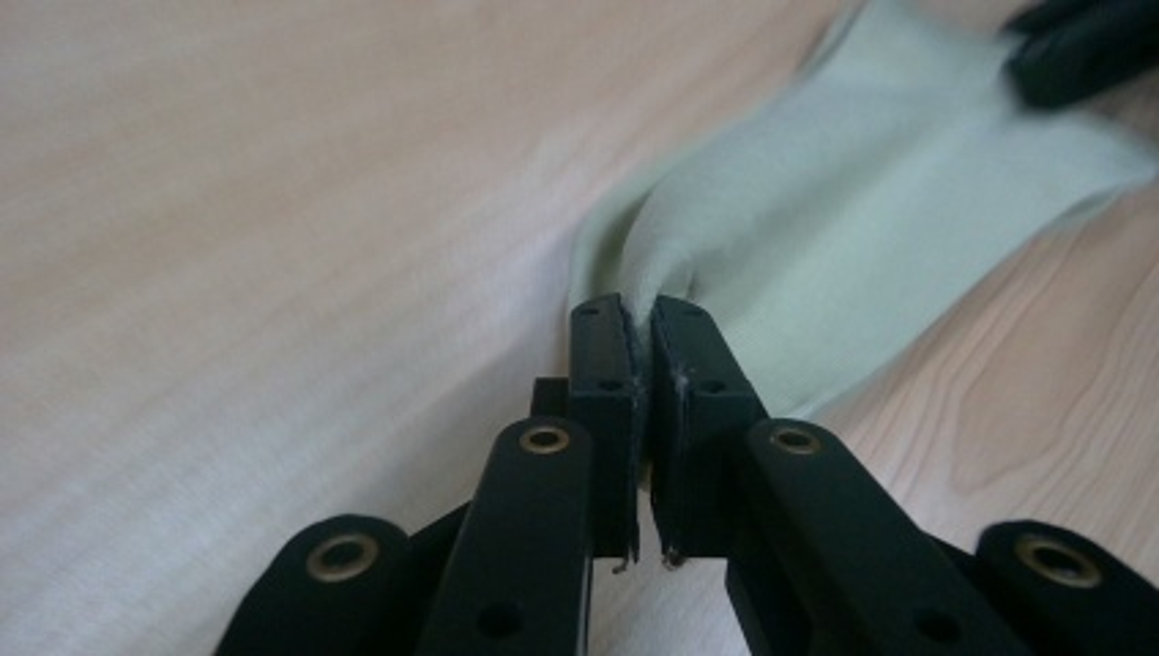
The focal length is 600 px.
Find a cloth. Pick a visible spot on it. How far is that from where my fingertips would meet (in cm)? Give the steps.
Where the fingertips would meet: pixel (630, 367), depth ≈ 11.4 cm
Cloth: pixel (824, 225), depth ≈ 14.6 cm
Forward = object depth − fingertip depth = 14.6 − 11.4 = 3.2 cm
Right of the fingertips ≈ 5.1 cm
Down from the fingertips ≈ -3.3 cm
Distance = √(forward² + right² + down²) = √(3.2² + 5.1² + (-3.3)²) = 6.9 cm
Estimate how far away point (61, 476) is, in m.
0.106
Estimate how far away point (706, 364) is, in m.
0.084
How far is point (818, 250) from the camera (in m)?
0.143
